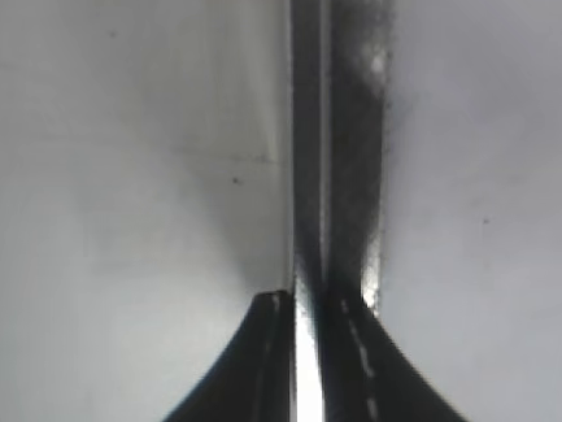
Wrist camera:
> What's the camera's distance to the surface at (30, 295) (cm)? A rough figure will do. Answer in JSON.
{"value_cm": 11}
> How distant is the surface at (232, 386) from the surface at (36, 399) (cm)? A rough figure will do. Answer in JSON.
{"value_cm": 5}
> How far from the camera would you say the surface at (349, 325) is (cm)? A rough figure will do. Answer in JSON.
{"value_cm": 10}
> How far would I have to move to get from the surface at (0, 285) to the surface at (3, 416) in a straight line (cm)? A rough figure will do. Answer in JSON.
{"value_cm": 3}
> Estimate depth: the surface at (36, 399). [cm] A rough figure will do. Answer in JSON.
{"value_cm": 12}
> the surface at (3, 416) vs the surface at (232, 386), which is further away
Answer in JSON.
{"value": "surface at (3, 416)"}
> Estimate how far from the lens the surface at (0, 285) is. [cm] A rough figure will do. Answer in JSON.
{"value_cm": 11}
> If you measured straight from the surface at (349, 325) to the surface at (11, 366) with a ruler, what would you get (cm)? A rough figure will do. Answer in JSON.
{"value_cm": 6}
